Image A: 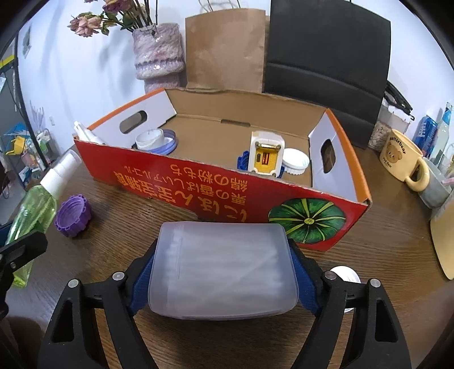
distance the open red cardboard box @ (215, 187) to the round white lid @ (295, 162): 12.8 cm
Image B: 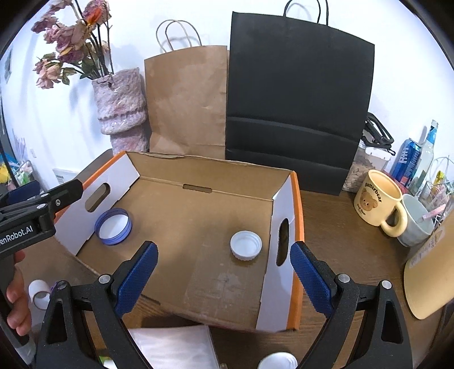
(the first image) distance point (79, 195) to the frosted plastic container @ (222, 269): 19.0 cm
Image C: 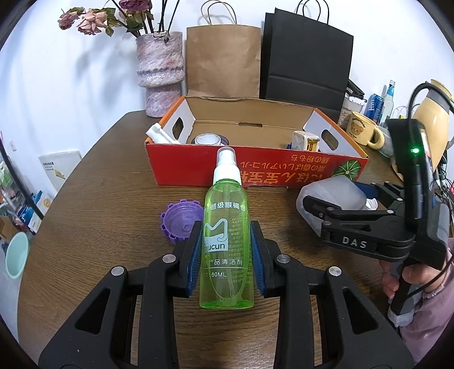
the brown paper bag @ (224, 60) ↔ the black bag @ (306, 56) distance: 21.7 cm
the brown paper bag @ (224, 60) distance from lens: 38.1 cm
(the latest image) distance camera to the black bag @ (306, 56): 33.2 cm
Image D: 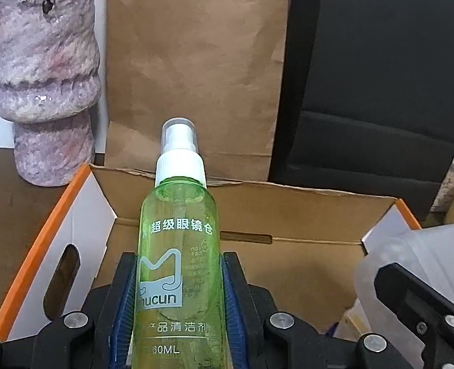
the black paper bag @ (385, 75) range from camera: 29.4 cm
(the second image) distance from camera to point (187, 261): 21.1 cm
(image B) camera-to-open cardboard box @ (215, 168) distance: 28.5 cm
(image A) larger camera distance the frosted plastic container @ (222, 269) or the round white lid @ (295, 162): the round white lid
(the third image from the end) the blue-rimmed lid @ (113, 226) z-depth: 24.3 cm
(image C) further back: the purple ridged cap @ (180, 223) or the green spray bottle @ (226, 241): the purple ridged cap
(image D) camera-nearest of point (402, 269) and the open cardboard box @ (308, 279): point (402, 269)
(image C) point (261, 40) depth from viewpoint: 36.3 cm
